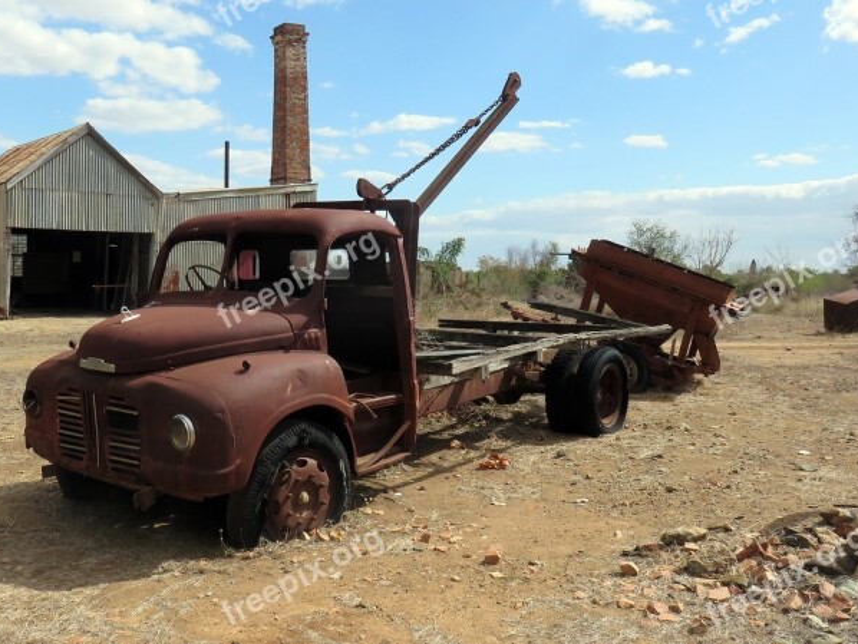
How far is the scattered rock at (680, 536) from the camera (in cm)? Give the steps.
Edges: (659, 541), (708, 531)
Physical size ≈ 29.7 cm
Size in pixels = sqrt((708 - 659)^2 + (541 - 531)^2) = 50 px
Focal length ≈ 840 px
Depth = focal length * physical size / size in pixels = 840 * 29.7 / 50 = 499.0 cm
